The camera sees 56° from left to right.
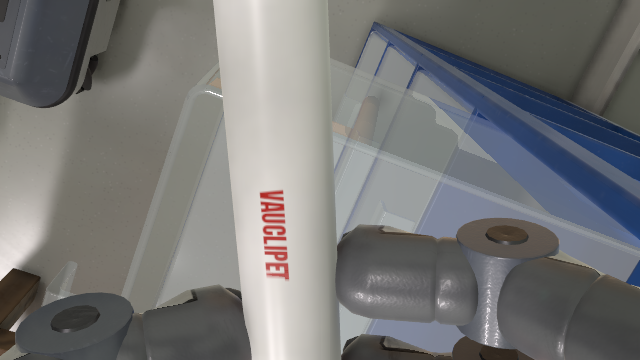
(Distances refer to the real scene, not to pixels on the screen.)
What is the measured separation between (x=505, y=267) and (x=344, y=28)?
97.1 centimetres

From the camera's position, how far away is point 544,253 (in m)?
0.091

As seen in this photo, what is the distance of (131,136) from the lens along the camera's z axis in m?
1.075

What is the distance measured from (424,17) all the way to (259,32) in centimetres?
99.0

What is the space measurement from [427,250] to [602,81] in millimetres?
1016

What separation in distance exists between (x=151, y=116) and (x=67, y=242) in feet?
0.992

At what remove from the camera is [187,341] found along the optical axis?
0.098 m

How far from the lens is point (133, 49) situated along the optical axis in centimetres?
102.5

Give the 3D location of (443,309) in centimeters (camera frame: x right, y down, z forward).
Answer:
(2.0, 2.1, 9.6)

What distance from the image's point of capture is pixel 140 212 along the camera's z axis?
112.2 centimetres

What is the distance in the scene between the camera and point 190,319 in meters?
0.100

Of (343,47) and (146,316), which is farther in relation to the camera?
(343,47)

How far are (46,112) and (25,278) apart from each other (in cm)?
32.4

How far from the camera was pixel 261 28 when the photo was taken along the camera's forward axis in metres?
0.082

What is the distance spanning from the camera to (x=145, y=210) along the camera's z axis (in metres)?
1.121

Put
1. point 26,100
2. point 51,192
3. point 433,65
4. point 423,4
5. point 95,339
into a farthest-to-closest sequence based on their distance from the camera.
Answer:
point 51,192 > point 423,4 > point 26,100 > point 433,65 > point 95,339

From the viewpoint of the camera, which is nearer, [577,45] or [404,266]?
[404,266]

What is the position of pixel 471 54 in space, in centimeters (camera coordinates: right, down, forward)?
(26.3, -21.8, 104.3)

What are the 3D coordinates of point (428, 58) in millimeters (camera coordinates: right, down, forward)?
(104, -117, 576)

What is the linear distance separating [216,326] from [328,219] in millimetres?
26

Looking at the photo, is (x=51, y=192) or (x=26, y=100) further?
(x=51, y=192)

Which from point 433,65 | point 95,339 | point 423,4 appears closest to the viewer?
point 95,339

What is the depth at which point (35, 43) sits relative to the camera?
78.2 centimetres
